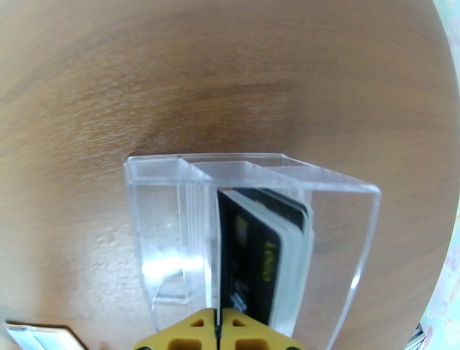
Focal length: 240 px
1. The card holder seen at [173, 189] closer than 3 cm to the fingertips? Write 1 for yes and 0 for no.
0
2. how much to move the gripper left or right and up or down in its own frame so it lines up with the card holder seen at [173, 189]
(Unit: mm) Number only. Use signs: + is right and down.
(-33, -21)
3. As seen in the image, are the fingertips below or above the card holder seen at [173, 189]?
below
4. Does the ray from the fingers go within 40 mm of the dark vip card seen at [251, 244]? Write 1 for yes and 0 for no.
1
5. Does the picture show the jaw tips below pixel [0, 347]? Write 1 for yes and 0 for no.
0
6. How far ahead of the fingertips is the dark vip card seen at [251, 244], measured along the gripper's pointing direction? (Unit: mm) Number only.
15
